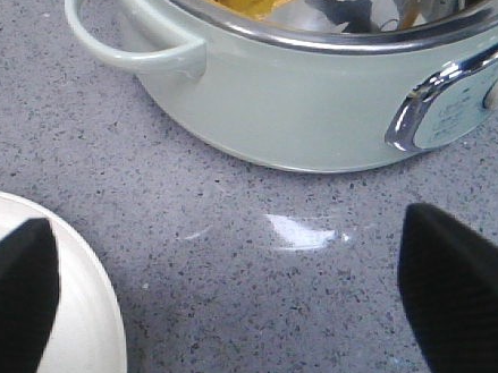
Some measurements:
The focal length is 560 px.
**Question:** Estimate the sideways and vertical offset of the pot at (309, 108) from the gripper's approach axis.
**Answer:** You'd move 0.038 m right and 0.023 m down.

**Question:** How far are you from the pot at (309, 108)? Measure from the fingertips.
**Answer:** 0.144 m from the fingertips.

